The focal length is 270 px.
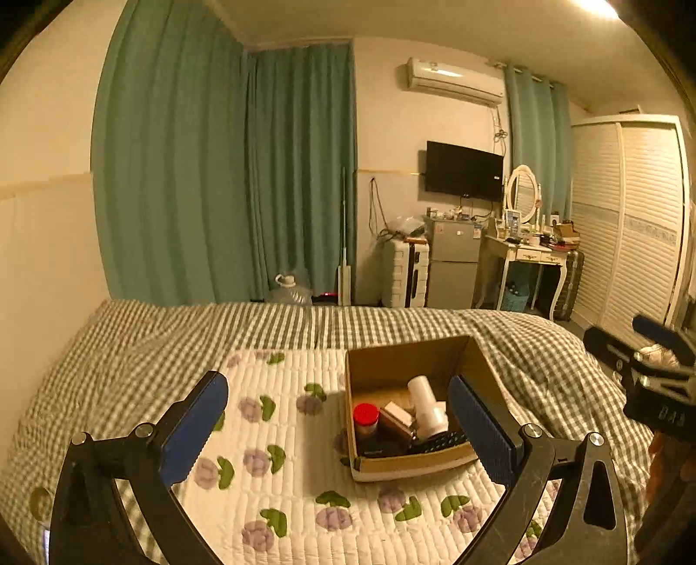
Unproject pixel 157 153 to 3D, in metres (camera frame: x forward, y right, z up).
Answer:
(0.914, -0.844, 0.679)

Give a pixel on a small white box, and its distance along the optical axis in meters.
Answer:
(397,413), 0.363 meters

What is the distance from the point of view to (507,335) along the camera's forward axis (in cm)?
52.5

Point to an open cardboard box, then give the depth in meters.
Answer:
(476, 361), 0.387 meters

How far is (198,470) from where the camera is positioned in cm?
25.6

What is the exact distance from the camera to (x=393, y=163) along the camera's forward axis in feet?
6.36

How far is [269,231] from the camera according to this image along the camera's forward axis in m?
2.21

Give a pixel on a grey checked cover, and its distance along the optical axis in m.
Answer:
(174,330), 0.579 m

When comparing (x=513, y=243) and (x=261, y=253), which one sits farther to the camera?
(x=261, y=253)

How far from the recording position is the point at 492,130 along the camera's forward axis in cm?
172.3

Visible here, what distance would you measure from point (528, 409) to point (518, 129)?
8.097 ft

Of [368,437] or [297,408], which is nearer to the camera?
[368,437]

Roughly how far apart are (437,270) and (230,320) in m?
1.59

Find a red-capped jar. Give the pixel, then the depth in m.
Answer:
(366, 420), 0.336 m

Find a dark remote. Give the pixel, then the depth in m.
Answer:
(440, 441), 0.318 m

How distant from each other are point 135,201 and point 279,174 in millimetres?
1392

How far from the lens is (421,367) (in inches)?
17.38

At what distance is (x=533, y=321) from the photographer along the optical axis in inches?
22.04

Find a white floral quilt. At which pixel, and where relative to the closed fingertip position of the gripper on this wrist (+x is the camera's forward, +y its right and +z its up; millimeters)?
(279, 435), offset (238, -89, -178)

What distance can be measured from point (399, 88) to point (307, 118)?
0.82 m

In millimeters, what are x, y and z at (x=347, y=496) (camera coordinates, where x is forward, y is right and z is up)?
(291, 14, -270)

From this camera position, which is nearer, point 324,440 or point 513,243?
point 324,440

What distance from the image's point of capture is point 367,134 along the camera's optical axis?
1.87m
